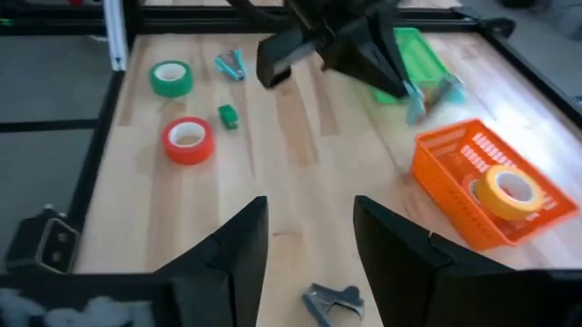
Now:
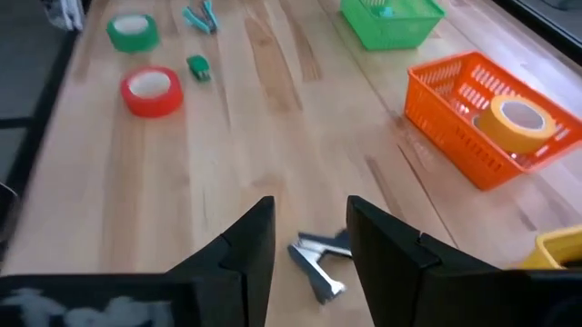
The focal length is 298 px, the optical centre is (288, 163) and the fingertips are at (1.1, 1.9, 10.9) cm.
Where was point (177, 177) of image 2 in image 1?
[209, 226]
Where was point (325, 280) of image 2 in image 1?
out of view
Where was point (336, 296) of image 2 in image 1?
out of view
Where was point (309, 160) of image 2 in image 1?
[324, 214]
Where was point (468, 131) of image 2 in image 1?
[462, 196]
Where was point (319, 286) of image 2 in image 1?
out of view
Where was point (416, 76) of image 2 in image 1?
[421, 142]
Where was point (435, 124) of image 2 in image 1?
[435, 186]
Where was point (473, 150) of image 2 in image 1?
[466, 213]
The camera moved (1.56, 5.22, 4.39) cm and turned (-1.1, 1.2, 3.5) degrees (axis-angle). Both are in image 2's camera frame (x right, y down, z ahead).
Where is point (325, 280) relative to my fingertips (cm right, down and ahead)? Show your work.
Same point in image 1: out of view, so can't triangulate
Estimated depth ~ 21.2 cm
Right of the camera = (x - centre x) * depth / focal length = (325 - 288) * 21.2 / 298 = 2.6 cm
Down from the camera = (y - centre y) * depth / focal length = (280 - 163) * 21.2 / 298 = 8.3 cm
Offset = (right, down, depth) - fingertips = (2.6, 8.3, 21.2) - (1.1, 1.9, 10.9) = (1.5, 6.4, 10.3) cm
Would the fingertips close on that exact spot? no
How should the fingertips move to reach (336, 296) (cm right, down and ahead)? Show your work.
Same point in image 1: out of view, so can't triangulate
Estimated depth ~ 21.9 cm
Right of the camera = (x - centre x) * depth / focal length = (336 - 288) * 21.9 / 298 = 3.5 cm
Down from the camera = (y - centre y) * depth / focal length = (296 - 163) * 21.9 / 298 = 9.8 cm
Offset = (right, down, depth) - fingertips = (3.5, 9.8, 21.9) - (1.1, 1.9, 10.9) = (2.4, 7.9, 11.0) cm
Would the fingertips close on that exact spot? no
